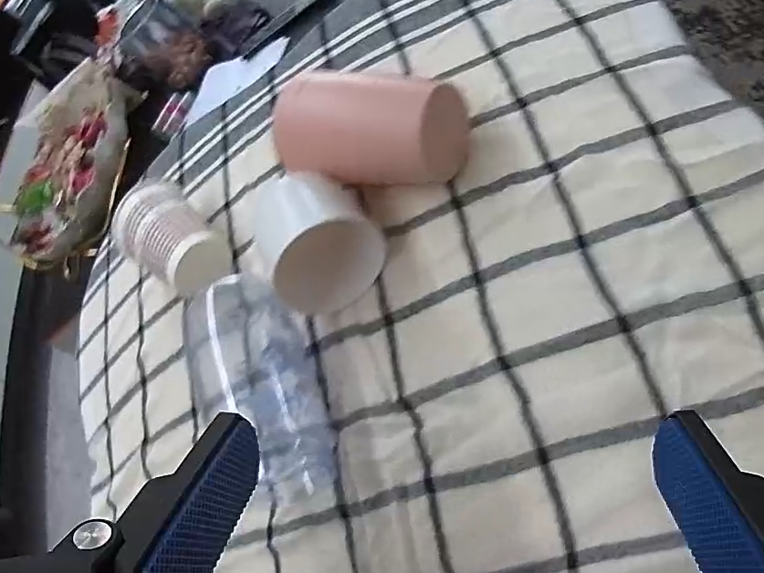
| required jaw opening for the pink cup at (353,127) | 0.07 meters |
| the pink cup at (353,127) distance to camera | 0.31 meters |
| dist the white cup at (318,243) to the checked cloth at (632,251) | 0.16 meters |
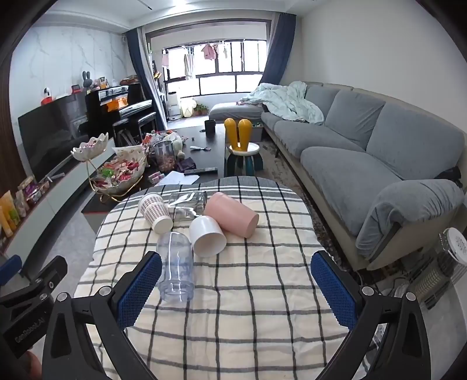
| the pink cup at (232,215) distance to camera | 0.37 meters |
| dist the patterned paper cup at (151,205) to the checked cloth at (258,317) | 0.34 meters |
